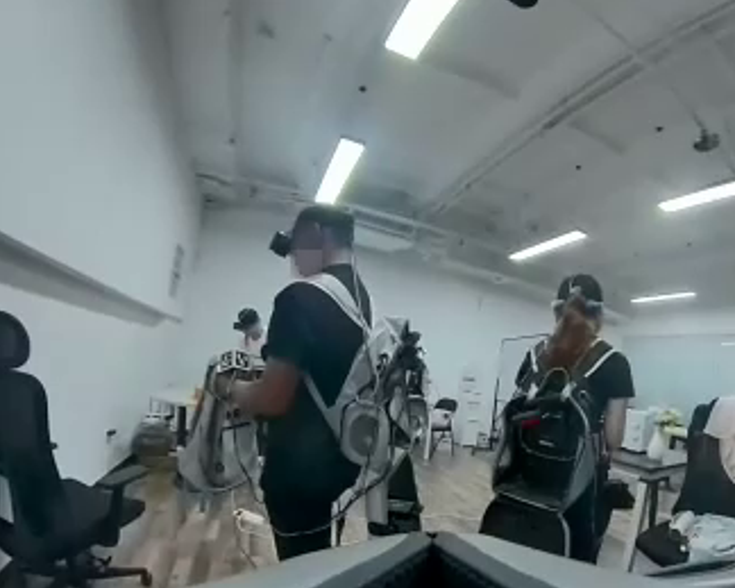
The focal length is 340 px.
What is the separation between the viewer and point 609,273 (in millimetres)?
5611

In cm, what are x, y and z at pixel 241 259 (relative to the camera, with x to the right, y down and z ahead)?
(-174.7, -50.0, 481.8)

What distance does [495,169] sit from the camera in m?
3.756

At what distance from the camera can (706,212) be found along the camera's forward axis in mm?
3441

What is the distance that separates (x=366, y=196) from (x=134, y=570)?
4.457m

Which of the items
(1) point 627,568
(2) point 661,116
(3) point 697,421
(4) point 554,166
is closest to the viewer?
(1) point 627,568

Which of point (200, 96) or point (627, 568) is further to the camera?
point (200, 96)

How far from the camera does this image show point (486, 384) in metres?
5.197

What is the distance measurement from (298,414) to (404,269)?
184.41 inches

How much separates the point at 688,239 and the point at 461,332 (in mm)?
4167

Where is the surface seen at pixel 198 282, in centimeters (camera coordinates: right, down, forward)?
(-230.0, -20.8, 461.9)

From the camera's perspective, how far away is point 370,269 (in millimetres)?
5240

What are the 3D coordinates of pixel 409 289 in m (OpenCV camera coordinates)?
(0.640, -0.080, 5.303)

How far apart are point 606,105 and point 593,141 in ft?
1.794

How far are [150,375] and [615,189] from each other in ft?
19.590

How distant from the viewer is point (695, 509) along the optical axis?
1018 millimetres

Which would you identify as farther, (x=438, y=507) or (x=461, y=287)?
(x=461, y=287)

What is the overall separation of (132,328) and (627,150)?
523.0 centimetres

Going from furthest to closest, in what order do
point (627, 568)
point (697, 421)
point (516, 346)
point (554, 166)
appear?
point (516, 346)
point (554, 166)
point (697, 421)
point (627, 568)

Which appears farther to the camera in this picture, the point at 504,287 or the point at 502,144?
the point at 504,287

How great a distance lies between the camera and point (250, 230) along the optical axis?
4921 mm

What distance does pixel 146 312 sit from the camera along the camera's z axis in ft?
10.693

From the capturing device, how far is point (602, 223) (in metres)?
4.520
